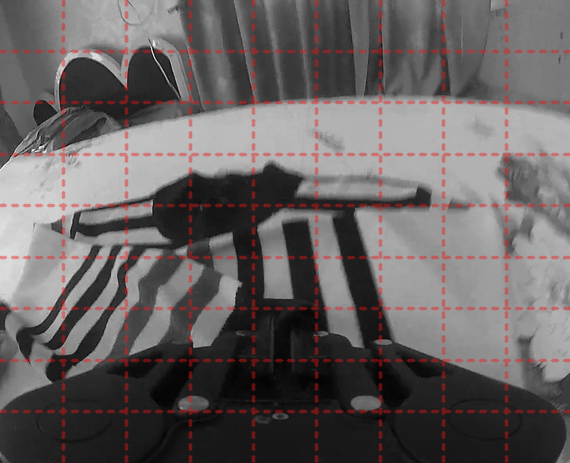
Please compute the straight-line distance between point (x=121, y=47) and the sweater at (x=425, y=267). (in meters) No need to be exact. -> 1.80
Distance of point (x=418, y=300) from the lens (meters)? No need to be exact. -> 0.16
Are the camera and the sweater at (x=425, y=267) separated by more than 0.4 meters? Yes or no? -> No.
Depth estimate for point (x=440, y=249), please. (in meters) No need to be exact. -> 0.18
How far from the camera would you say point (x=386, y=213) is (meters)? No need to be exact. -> 0.20
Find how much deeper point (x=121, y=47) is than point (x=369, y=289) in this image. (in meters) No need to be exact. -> 1.03
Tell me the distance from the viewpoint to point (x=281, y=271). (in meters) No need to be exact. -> 0.19
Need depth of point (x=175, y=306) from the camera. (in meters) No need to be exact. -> 0.18
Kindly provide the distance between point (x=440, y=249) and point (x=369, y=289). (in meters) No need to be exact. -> 0.06
